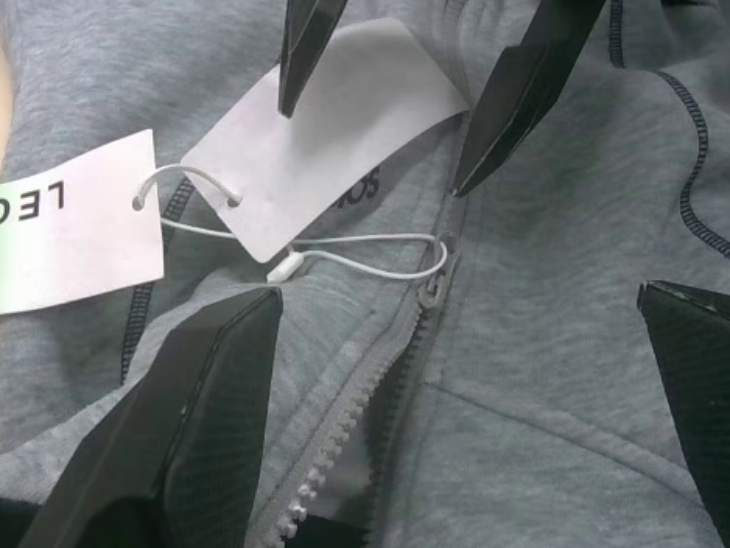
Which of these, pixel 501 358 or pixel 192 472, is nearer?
pixel 192 472

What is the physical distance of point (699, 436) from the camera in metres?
0.08

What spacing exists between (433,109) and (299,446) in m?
0.13

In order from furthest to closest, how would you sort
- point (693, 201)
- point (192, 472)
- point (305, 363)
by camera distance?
point (693, 201) → point (305, 363) → point (192, 472)

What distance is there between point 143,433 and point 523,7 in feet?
0.81

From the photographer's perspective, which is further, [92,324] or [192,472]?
[92,324]

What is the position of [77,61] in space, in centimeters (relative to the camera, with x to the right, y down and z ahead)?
(-10.1, -7.5, 21.7)

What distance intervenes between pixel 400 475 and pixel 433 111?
0.12 meters

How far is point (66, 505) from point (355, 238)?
0.434 ft

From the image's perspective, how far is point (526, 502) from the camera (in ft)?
0.54

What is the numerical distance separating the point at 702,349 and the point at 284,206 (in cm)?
12.9

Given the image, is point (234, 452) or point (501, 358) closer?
point (234, 452)

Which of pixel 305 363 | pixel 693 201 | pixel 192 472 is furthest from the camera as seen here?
pixel 693 201

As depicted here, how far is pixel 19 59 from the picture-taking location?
0.24 m

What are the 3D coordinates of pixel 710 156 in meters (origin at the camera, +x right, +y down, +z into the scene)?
(0.128, -0.044, 0.219)

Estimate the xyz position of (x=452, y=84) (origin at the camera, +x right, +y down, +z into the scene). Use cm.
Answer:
(3.2, -6.9, 22.0)

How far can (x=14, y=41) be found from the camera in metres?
0.24

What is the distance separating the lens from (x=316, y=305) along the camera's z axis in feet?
0.53

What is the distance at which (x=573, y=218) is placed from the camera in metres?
0.21

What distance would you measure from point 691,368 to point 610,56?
0.666 ft

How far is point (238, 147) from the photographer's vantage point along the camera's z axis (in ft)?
0.63

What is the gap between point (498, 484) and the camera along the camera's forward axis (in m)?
0.17

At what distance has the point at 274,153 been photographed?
193mm
